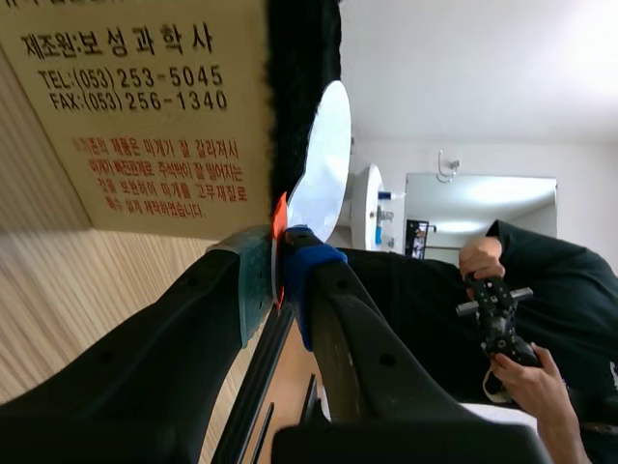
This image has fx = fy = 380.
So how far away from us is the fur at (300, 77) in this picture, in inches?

Around 4in.

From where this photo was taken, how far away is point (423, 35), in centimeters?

Looks like 143cm.

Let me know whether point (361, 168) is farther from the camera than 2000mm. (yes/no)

yes

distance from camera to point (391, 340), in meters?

The depth is 0.07m.

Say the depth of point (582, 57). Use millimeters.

It's 1418mm away.

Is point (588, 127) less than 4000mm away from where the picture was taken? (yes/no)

yes

